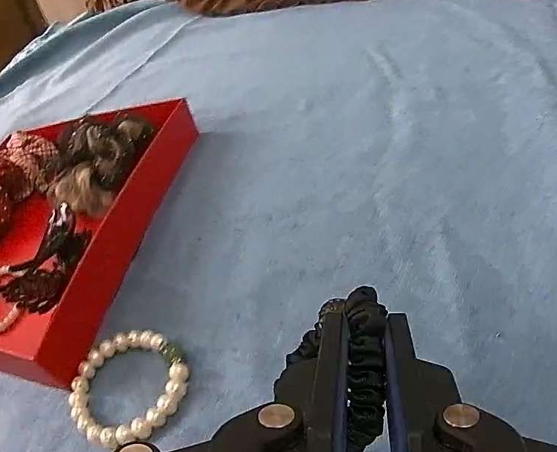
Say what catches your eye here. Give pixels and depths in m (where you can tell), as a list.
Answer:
- black beaded bracelet (361, 362)
- white pearl bracelet (128, 396)
- red tray (158, 177): 0.316 m

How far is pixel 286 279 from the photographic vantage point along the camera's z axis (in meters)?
0.238

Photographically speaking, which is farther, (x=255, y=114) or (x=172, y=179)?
(x=255, y=114)

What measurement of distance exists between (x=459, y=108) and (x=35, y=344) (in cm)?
32.5

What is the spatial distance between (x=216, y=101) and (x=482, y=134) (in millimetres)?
240

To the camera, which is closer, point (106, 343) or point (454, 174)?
point (106, 343)

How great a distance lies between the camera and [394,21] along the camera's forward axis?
0.433 meters

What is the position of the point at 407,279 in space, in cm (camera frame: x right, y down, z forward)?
(6.2, 2.6, 21.4)

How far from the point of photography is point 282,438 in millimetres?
74

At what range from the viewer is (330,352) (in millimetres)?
99

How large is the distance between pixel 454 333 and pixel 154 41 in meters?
0.563

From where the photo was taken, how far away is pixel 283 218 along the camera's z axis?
0.272 metres

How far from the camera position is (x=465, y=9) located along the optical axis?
0.415m

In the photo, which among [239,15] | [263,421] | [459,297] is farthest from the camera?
[239,15]

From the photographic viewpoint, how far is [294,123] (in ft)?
1.119

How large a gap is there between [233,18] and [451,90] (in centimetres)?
37.4

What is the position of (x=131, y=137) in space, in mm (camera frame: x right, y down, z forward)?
(-110, -63, 320)

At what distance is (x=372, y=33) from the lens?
1.384 ft
